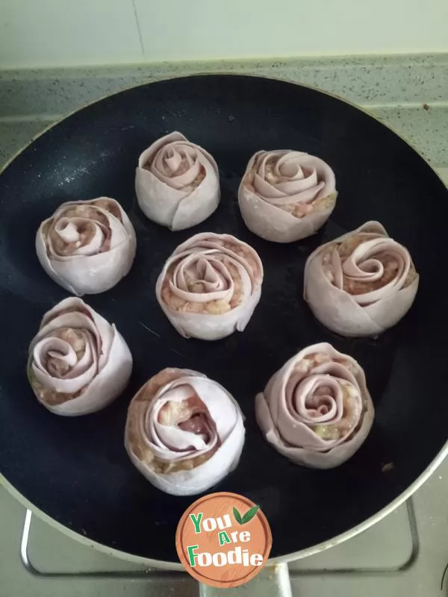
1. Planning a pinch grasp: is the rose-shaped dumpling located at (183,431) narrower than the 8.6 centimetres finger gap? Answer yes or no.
yes
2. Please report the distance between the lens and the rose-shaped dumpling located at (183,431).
approximately 47.7 centimetres
